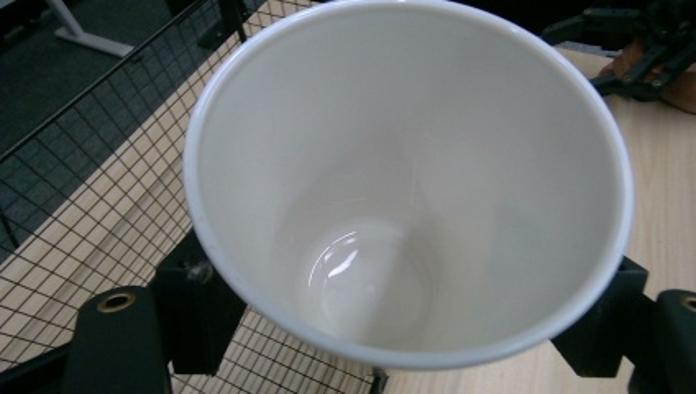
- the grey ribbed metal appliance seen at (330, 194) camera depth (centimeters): can't see any grey ribbed metal appliance
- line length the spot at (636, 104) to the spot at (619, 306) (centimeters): 45.7
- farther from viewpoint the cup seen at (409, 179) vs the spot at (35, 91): spot at (35, 91)
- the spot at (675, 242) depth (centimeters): 31.1
